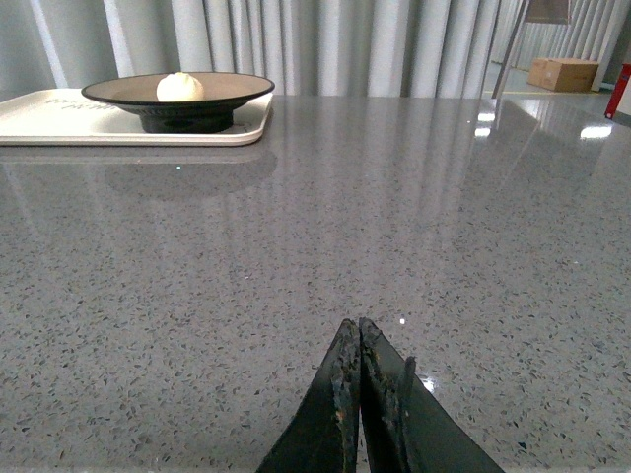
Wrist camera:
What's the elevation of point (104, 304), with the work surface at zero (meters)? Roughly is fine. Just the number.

0.00

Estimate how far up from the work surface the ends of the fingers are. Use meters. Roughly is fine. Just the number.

0.06

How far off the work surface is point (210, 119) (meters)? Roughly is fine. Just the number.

0.02

